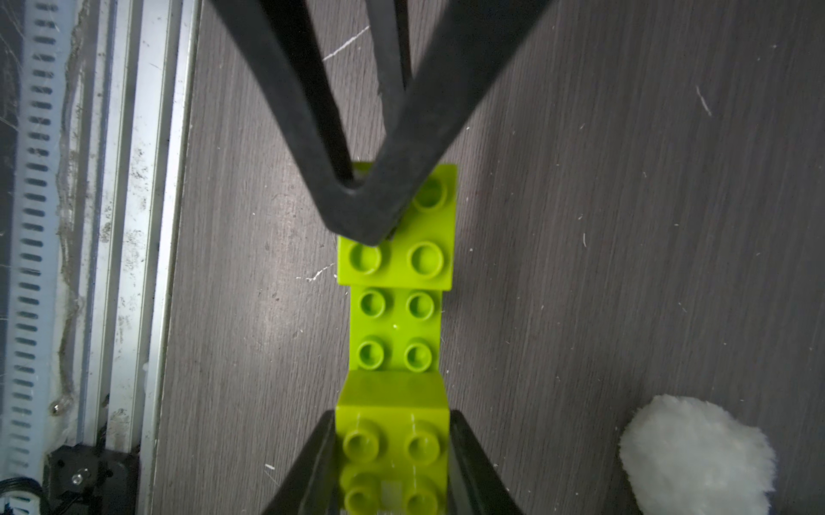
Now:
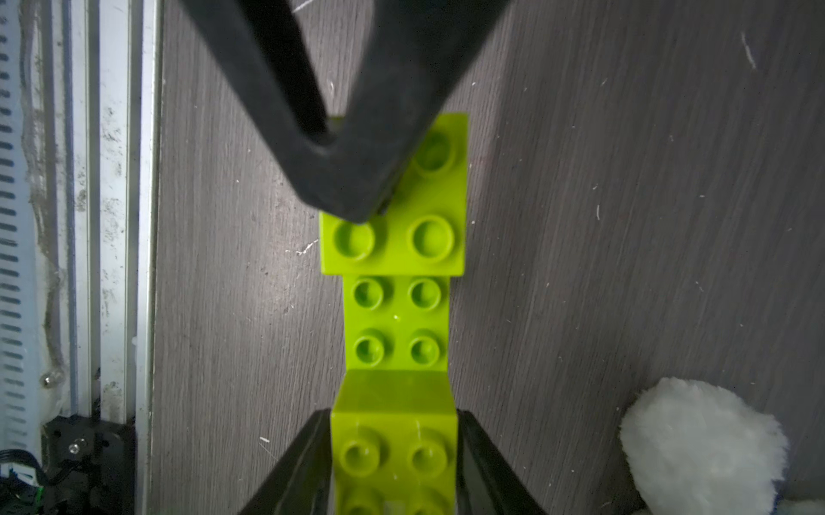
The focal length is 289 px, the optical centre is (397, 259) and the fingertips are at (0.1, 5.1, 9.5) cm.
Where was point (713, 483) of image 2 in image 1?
[709, 495]
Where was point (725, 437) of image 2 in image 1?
[716, 450]
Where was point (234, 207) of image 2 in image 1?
[249, 237]
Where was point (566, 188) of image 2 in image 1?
[554, 218]
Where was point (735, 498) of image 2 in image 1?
[730, 510]
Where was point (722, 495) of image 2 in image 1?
[718, 508]
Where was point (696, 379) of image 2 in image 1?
[687, 395]
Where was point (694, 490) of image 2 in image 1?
[692, 504]
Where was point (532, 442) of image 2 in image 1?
[535, 464]
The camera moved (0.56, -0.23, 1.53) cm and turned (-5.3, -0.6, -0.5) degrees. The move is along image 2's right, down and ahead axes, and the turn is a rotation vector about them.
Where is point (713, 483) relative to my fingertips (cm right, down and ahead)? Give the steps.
In image 1: (709, 495)
Lens distortion: small
With the camera's turn undone = (709, 495) rotated by (5.3, 0.6, 0.5) degrees = (692, 458)
Disparity in y = 458 − 483 = -25 px
Pixels from centre = 458 − 259 = 199 px
Depth = (focal length × move down − pixels from centre × move ahead) ÷ disparity = (289 × (-0.23) − 199 × 1.53) ÷ (-25) = (-66.47 − 304.47) ÷ (-25) = -370.94 ÷ (-25) = 14.8 cm
Right of the camera ≈ 16.2 cm
Down from the camera ≈ 10.7 cm
From the fingertips = (right, down, depth) − fingertips = (16.2, 10.7, 14.8) − (0.1, 5.1, 9.5) = (16.1, 5.6, 5.3) cm
Would the fingertips close on that exact spot? no
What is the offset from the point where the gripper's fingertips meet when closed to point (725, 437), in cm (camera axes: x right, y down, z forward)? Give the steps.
In image 1: (716, 450)
Lens distortion: small
With the camera's turn undone = (716, 450) rotated by (5.3, 0.6, 0.5) degrees = (704, 418)
Disparity in x = 704 − 725 = -21 px
Pixels from centre = 704 − 397 = 307 px
Depth = (focal length × move right − pixels from centre × move ahead) ÷ disparity = (289 × 0.56 − 307 × 1.53) ÷ (-21) = (161.84 − 469.71) ÷ (-21) = -307.87 ÷ (-21) = 14.7 cm
Right of the camera ≈ 16.8 cm
Down from the camera ≈ 8.5 cm
From the fingertips = (right, down, depth) − fingertips = (16.8, 8.5, 14.7) − (0.1, 5.1, 9.5) = (16.7, 3.4, 5.2) cm
Would the fingertips close on that exact spot? no
